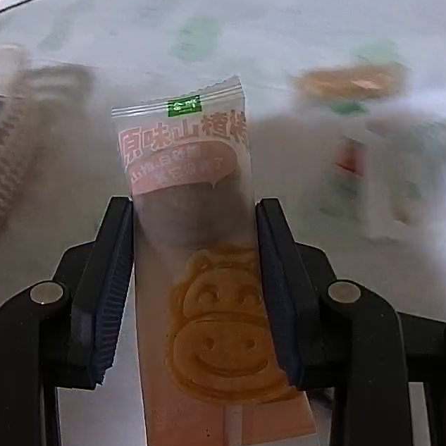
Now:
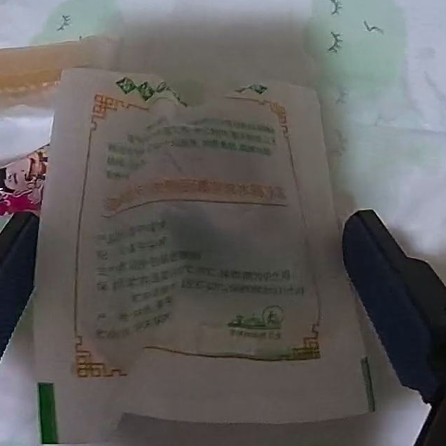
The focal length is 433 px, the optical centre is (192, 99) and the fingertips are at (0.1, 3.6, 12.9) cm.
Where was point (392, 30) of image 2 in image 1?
out of view
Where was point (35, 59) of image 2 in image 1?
[368, 78]
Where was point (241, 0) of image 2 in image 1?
out of view
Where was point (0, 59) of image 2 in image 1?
[341, 76]
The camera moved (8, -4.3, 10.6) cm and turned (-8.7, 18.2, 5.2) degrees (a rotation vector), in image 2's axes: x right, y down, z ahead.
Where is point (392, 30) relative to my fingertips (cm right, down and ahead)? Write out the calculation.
Same point in image 1: out of view, so can't triangulate
Depth by eye: about 16.3 cm
Right of the camera: about 8.2 cm
Down from the camera: about -2.8 cm
Offset = (right, down, depth) - fingertips = (8.2, -2.8, 16.3) - (0.1, 3.6, 12.9) = (8.1, -6.4, 3.4) cm
Between the fingers? no
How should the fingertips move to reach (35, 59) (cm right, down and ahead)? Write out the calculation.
Same point in image 1: (368, 78)
Lens distortion: too large to triangulate
Depth by eye: about 15.5 cm
Right of the camera: about -5.9 cm
Down from the camera: about -1.5 cm
Offset = (right, down, depth) - fingertips = (-5.9, -1.5, 15.5) - (0.1, 3.6, 12.9) = (-6.0, -5.1, 2.6) cm
Between the fingers? no
